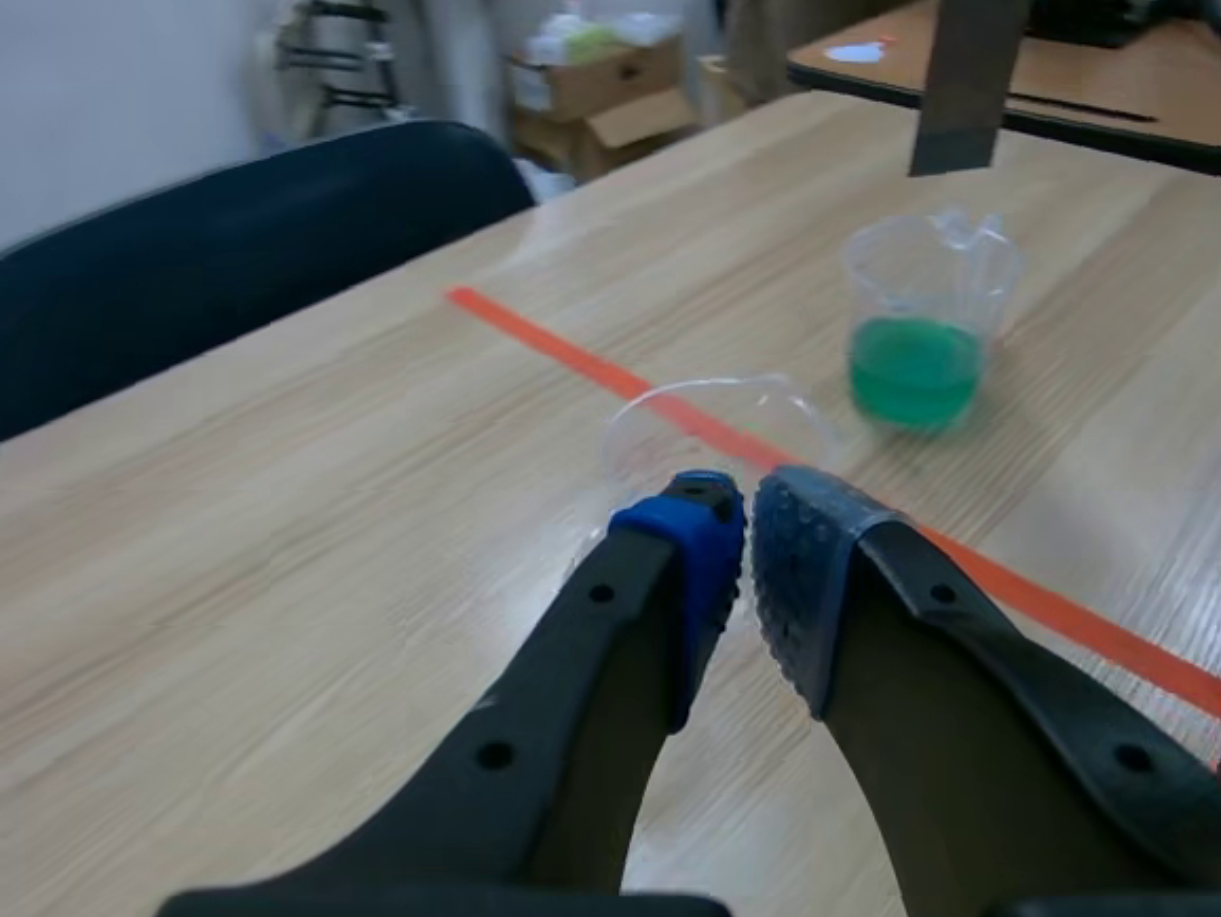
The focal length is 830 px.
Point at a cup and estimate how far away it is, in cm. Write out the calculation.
Pixel: (936, 277)
Edge pixels: (930, 217), (941, 428)
Apparent size = √((941 − 930)² + (428 − 217)²) = 211 px
Real size ≈ 12.0 cm
Distance from the camera = focal length × real size ÷ apparent size = 830 × 12.0 ÷ 211 = 47.2 cm
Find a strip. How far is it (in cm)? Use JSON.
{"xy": [1059, 613], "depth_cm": 36.4}
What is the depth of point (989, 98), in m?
0.374
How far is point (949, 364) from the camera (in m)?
0.439
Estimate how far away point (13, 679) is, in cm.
35.8
